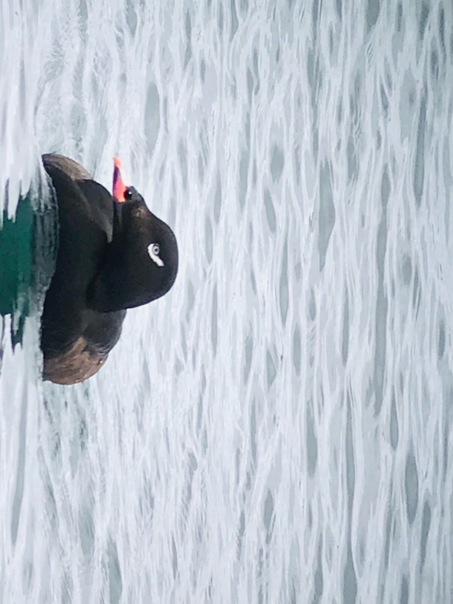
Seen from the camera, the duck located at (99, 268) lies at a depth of 43 in.
